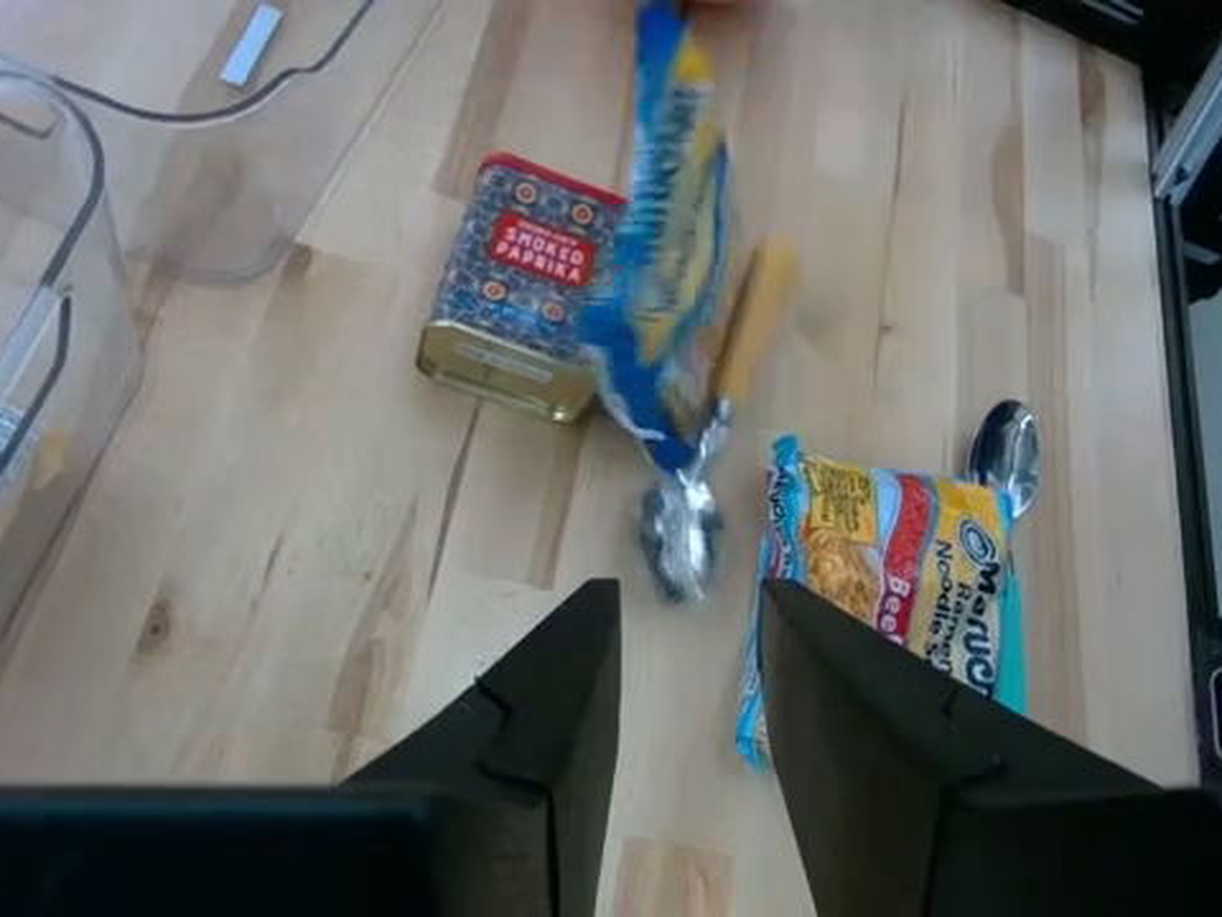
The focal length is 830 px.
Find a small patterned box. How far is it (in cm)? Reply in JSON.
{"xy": [538, 227], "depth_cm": 30.9}
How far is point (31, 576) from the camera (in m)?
0.26
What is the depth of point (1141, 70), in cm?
54.4
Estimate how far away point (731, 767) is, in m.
0.31
